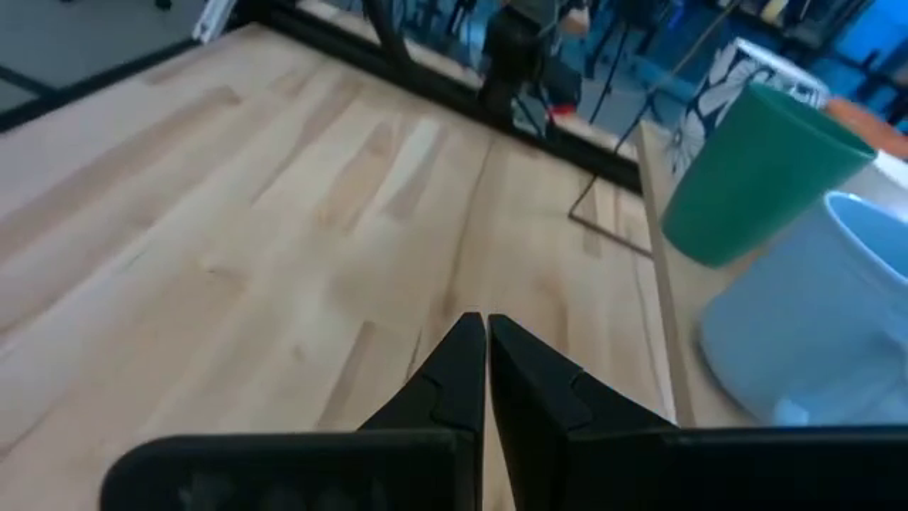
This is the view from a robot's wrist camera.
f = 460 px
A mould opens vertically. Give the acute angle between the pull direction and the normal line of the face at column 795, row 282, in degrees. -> 86
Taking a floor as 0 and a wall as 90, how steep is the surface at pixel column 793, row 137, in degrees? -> 86
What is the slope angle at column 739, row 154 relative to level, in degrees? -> 79
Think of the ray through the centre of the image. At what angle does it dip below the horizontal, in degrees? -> 40
